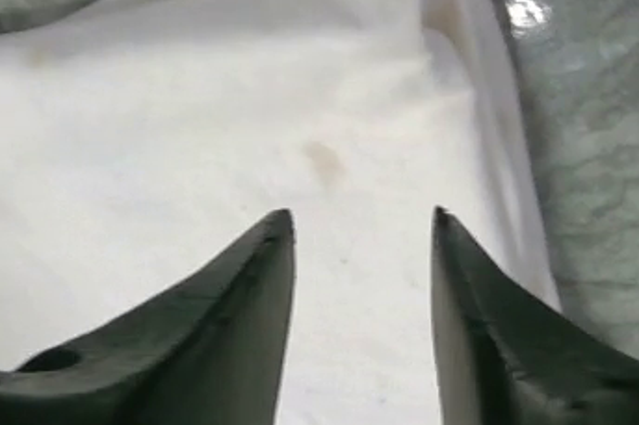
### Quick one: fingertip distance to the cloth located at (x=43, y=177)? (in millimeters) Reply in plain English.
roughly 147 millimetres

